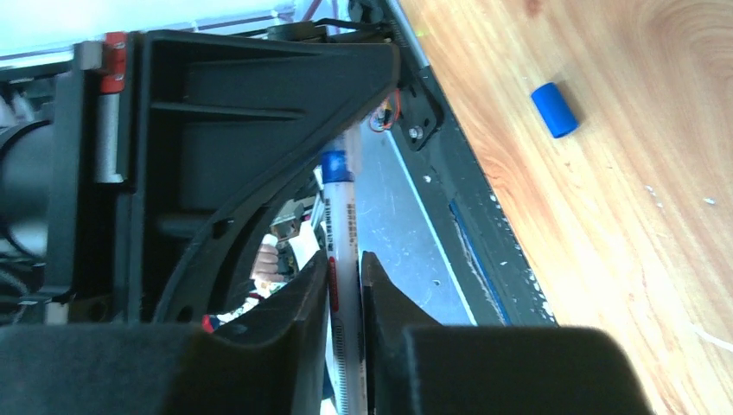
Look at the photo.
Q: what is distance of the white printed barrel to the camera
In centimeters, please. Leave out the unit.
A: 12.9
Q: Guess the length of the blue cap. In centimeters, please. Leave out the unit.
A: 3.2
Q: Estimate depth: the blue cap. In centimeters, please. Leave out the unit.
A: 21.6
